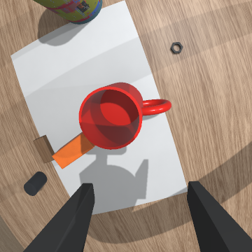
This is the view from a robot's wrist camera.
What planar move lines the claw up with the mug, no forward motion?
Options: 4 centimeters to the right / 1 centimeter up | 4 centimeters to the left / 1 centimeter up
4 centimeters to the left / 1 centimeter up
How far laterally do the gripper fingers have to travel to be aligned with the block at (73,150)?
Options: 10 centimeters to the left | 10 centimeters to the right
10 centimeters to the left
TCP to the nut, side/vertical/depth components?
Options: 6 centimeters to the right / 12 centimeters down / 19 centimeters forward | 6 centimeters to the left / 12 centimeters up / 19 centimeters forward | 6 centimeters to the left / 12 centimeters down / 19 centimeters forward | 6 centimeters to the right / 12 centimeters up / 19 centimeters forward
6 centimeters to the right / 12 centimeters up / 19 centimeters forward
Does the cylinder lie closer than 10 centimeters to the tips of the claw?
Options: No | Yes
No
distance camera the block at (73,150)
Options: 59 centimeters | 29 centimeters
29 centimeters
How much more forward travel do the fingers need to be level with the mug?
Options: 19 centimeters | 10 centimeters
19 centimeters
